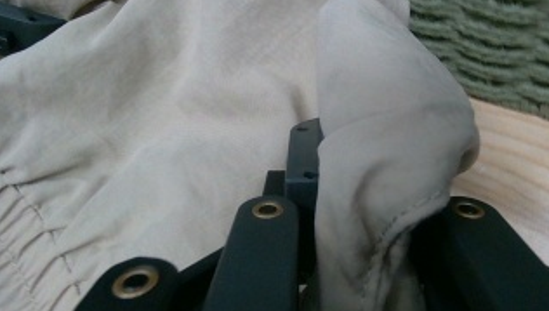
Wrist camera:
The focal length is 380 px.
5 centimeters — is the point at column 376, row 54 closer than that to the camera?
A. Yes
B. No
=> B. No
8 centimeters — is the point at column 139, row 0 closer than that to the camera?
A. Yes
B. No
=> B. No
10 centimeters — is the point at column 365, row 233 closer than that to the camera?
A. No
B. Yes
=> B. Yes
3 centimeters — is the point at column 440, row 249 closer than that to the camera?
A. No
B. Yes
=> A. No
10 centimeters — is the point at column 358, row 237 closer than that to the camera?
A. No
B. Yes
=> B. Yes
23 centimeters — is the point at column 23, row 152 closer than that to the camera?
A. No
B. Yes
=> B. Yes
